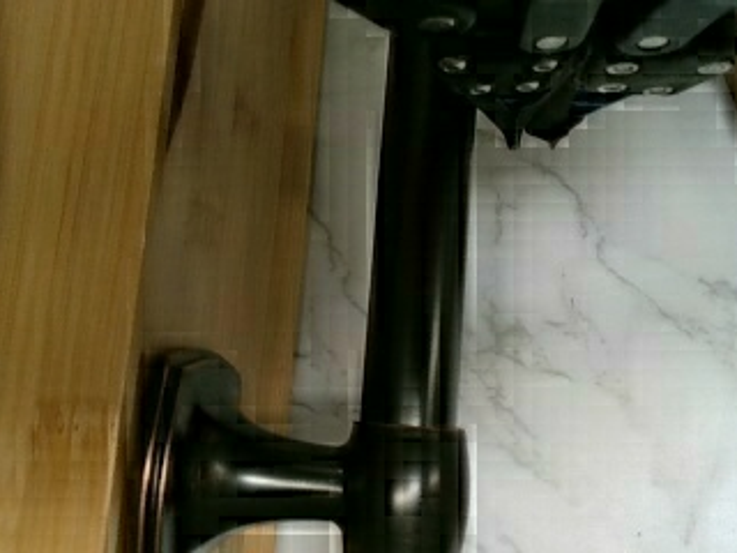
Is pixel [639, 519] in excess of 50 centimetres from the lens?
no
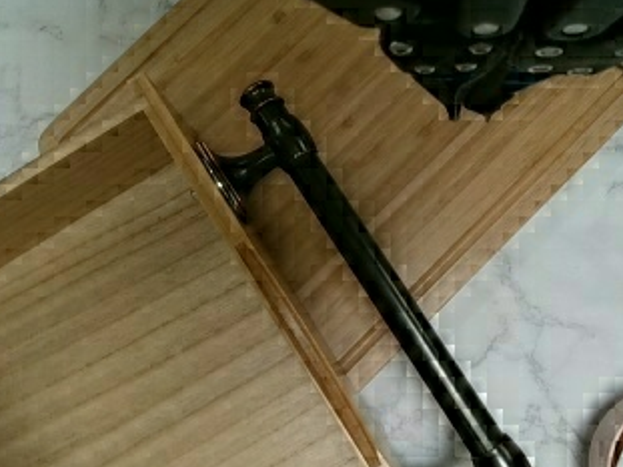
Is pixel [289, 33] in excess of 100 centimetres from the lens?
no
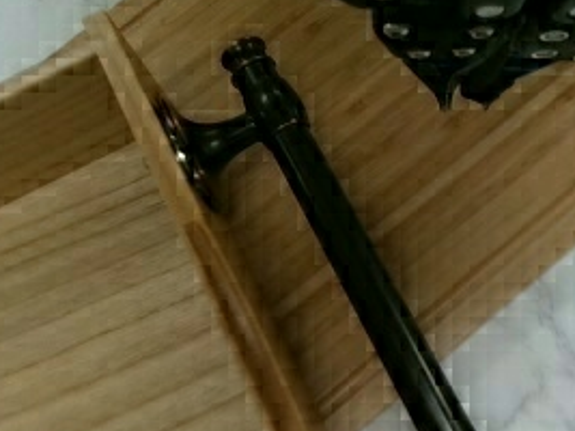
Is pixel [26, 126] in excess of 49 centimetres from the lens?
no
